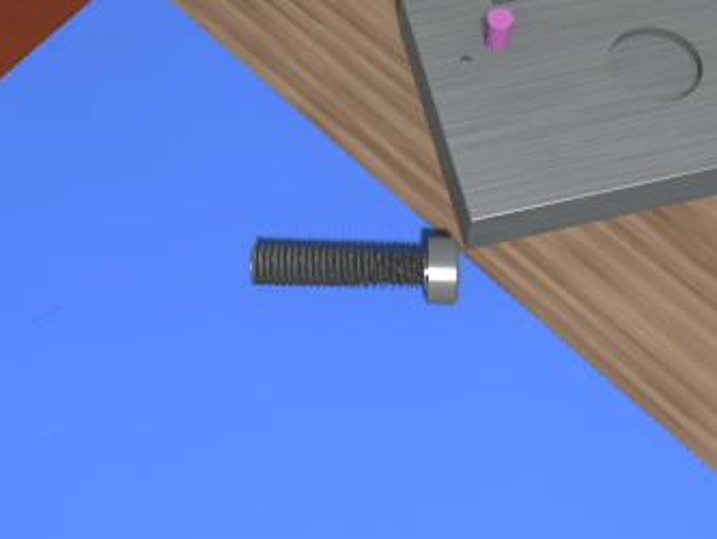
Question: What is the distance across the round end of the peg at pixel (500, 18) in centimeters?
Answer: 1 centimetre.

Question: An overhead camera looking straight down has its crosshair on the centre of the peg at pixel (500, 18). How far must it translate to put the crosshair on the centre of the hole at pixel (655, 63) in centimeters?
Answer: 6 centimetres.

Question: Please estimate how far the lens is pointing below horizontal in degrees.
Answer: 68°.

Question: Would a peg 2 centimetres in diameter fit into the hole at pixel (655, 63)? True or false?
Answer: True.

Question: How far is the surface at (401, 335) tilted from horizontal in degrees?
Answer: 0°.

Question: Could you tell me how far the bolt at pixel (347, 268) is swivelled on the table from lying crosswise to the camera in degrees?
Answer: 3°.

